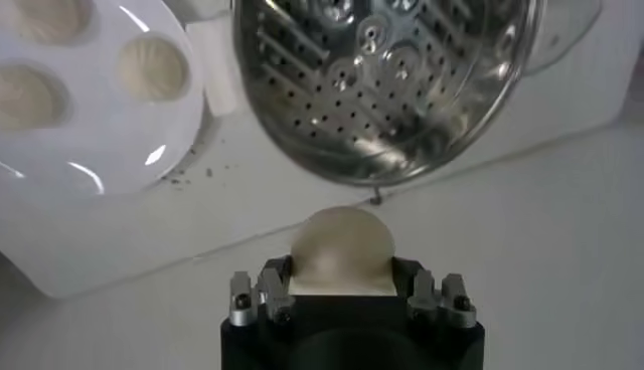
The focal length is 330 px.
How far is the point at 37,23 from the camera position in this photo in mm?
385

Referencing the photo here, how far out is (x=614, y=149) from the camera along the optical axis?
664 mm

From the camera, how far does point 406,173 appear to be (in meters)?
0.37

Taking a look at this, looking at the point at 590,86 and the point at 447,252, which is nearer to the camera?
the point at 447,252

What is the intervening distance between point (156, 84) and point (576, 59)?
71.7cm

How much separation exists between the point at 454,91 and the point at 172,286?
531 mm

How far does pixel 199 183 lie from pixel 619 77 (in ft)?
2.71

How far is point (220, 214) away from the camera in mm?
577

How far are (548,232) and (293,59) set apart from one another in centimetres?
46.0

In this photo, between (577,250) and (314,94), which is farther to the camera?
(577,250)

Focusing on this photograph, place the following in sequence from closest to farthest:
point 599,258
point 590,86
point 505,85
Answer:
point 505,85
point 599,258
point 590,86

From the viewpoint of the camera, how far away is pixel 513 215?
0.56 m

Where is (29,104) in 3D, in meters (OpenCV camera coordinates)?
(-0.361, -0.103, 0.404)

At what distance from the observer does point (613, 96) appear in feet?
2.22

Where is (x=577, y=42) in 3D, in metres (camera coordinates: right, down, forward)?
(0.450, -0.262, 0.593)

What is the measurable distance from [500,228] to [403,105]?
285mm

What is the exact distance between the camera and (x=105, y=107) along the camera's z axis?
44.4cm

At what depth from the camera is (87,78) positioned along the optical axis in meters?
0.42

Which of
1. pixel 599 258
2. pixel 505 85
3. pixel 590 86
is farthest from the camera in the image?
pixel 590 86

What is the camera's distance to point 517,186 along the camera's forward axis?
0.62 meters

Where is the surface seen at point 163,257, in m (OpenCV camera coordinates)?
(-0.286, 0.121, 0.585)

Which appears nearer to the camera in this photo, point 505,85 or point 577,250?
point 505,85

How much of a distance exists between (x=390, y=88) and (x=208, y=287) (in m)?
0.42
